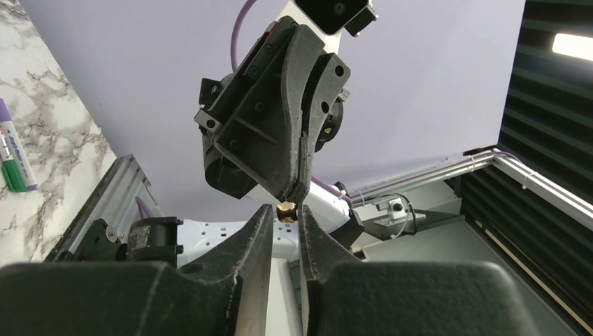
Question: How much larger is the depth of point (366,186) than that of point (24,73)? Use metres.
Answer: 0.409 metres

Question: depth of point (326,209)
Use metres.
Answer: 0.434 metres

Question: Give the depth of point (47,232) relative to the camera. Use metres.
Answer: 0.405 metres

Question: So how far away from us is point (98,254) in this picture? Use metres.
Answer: 0.460 metres

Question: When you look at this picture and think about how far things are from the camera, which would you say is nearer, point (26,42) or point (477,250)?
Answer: point (26,42)

